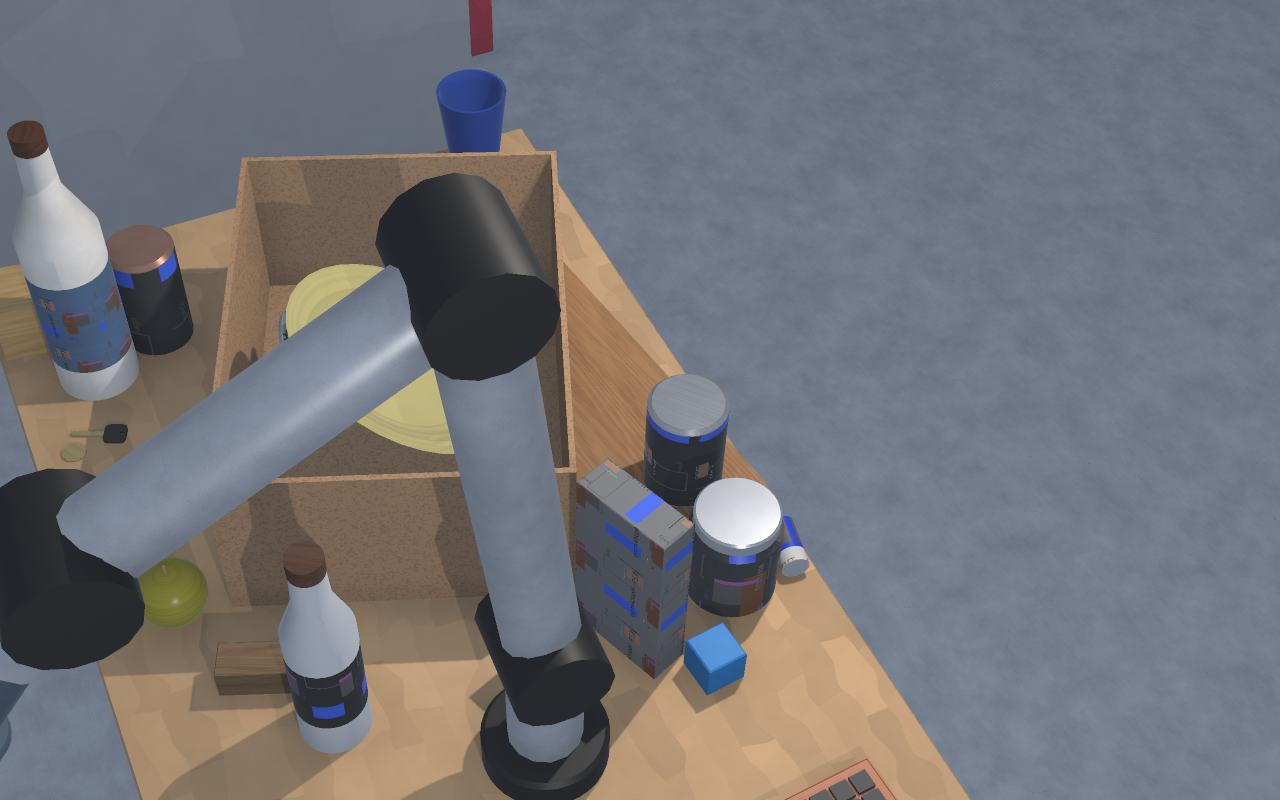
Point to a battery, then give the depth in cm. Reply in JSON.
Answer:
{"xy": [792, 551], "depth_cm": 148.8}

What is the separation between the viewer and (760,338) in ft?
8.991

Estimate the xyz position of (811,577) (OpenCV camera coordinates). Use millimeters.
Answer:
(154, 160, 1502)

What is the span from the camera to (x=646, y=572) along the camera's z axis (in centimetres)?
132.6

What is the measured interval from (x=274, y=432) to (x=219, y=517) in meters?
0.069

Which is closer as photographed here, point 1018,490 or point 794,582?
point 794,582

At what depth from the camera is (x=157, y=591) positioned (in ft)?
4.605

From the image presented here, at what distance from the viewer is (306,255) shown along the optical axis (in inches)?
66.48

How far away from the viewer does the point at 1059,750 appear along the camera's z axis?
225.2cm

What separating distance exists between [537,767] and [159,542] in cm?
47.1

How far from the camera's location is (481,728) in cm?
135.2

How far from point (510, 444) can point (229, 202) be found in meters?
1.120

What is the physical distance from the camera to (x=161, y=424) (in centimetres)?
159.3

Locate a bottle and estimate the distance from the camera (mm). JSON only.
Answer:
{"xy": [322, 656], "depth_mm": 1264}

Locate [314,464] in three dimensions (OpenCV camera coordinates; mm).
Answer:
(-305, 60, 1563)

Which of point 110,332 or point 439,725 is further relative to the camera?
point 110,332

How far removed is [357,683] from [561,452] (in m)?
0.350

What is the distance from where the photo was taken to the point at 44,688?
89.02 inches

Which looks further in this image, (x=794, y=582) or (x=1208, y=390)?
(x=1208, y=390)
